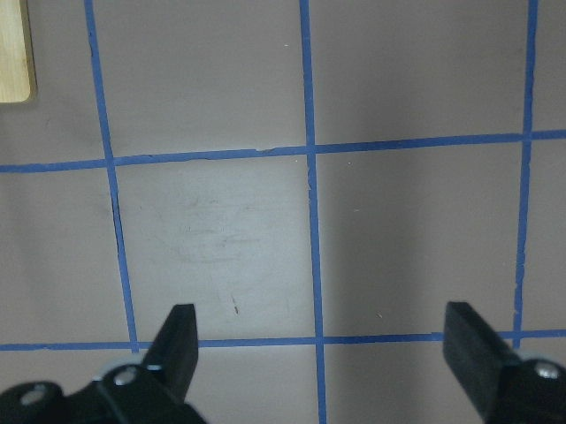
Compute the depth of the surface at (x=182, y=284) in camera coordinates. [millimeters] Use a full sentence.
The estimated depth of the surface at (x=182, y=284) from the camera is 519 mm.
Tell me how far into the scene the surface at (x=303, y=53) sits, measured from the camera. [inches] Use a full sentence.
The surface at (x=303, y=53) lies at roughly 18.1 in from the camera.
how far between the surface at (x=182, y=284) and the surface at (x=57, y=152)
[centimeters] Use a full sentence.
Measured in 3D, the distance from the surface at (x=182, y=284) to the surface at (x=57, y=152) is 22.0 cm.
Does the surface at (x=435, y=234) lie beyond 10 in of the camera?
Yes.
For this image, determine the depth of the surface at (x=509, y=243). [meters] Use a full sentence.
The depth of the surface at (x=509, y=243) is 0.485 m.
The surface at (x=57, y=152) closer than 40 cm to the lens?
No.
